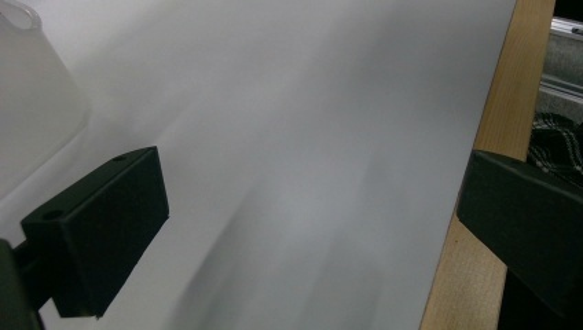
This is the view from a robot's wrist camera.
From this vantage point, how far off is the point at x=101, y=201? Answer: 6.6 cm
Compute the depth of the point at x=325, y=250 in camera coordinates. Answer: 12.5 cm
Guess how far the point at x=409, y=200 is from the lens. Answer: 13.8 cm
which one is more distant the point at x=44, y=69 or the point at x=131, y=92 Answer: the point at x=131, y=92
Can you measure the point at x=44, y=69 to the point at x=131, y=92? Answer: 4.9 cm
Tell me the distance from the viewpoint to the point at x=413, y=183. Answer: 14.3 cm
camera to the point at x=55, y=131 distance pls Answer: 14.3 cm
